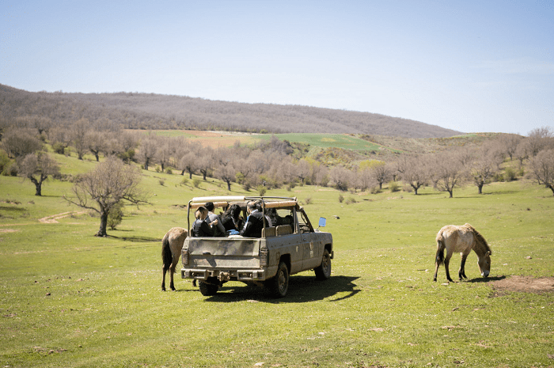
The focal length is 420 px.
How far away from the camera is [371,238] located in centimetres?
4447

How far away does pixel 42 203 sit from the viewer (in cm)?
6800

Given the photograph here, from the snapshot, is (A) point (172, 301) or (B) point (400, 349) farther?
(A) point (172, 301)

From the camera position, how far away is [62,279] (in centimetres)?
2089

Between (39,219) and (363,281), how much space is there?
2214 inches

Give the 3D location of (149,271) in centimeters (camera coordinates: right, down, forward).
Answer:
(-740, 507, 2433)

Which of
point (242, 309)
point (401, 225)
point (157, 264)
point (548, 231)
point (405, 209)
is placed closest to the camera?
point (242, 309)

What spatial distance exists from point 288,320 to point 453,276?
825 cm

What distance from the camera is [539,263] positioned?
17219mm

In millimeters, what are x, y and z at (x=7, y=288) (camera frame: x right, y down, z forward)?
(-11660, 4520, 18078)

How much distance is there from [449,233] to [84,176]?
48.4 metres

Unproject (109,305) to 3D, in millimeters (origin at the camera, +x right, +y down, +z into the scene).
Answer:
(-5343, 3890, 13336)

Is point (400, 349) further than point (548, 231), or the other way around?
point (548, 231)

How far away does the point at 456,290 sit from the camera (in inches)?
509

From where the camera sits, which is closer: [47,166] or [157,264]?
[157,264]

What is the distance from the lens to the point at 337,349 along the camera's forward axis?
8.02 meters

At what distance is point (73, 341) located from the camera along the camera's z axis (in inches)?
367

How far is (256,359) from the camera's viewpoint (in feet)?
25.0

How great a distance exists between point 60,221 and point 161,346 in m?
57.4

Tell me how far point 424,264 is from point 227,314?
12012 mm

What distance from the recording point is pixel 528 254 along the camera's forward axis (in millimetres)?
20984

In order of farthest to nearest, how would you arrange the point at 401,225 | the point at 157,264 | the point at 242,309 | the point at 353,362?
1. the point at 401,225
2. the point at 157,264
3. the point at 242,309
4. the point at 353,362

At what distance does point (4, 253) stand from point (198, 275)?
31737 millimetres
